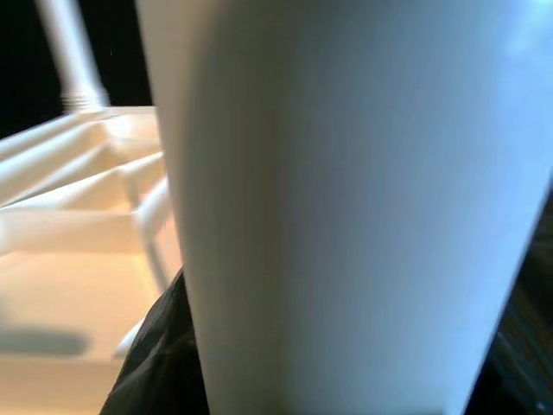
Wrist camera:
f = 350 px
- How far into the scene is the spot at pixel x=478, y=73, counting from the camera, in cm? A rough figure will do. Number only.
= 4
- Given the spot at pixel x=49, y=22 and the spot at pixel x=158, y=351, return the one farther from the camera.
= spot at pixel x=49, y=22
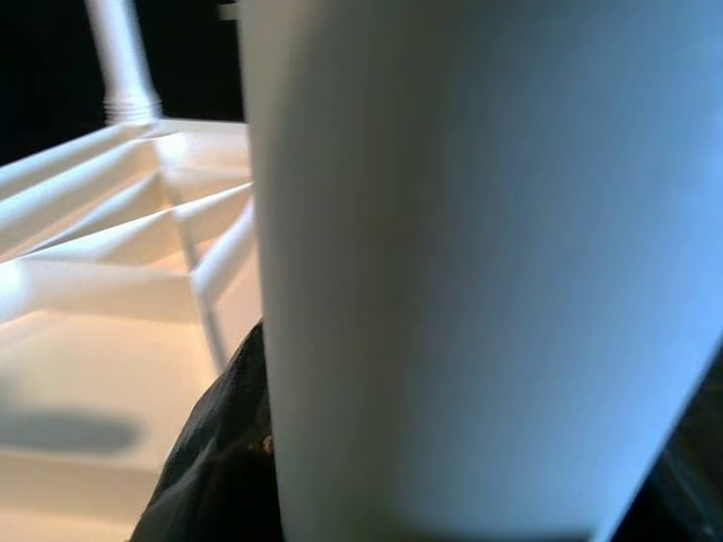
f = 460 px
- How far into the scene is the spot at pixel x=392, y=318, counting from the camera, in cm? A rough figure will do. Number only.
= 5
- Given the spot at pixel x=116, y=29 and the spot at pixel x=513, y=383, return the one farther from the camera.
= spot at pixel x=116, y=29
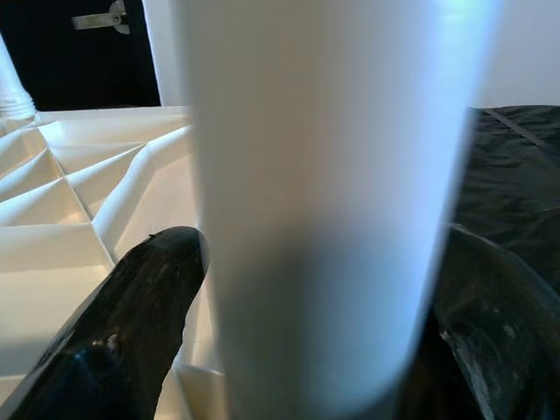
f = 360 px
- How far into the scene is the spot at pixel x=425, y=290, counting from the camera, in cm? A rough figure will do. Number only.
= 7
